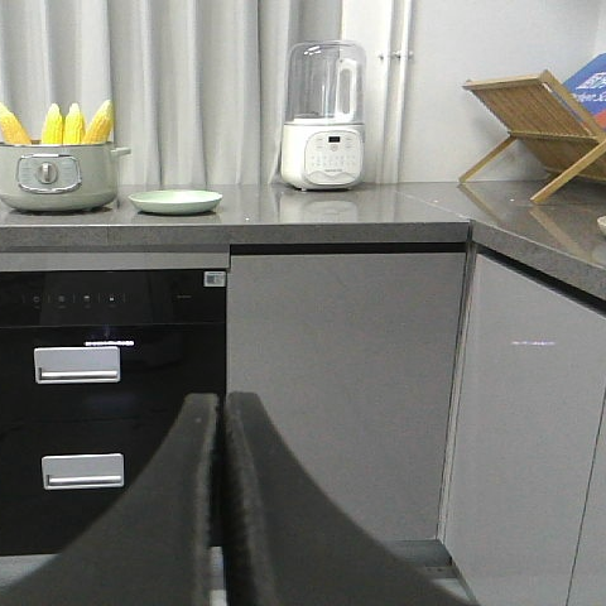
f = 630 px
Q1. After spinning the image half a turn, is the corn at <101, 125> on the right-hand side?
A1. Yes.

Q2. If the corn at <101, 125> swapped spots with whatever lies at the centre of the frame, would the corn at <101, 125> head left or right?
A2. Right.

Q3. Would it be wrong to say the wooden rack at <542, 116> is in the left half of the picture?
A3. Yes.

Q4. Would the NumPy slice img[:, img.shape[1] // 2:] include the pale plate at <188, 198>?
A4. No.

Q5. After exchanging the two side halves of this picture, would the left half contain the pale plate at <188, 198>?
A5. No.

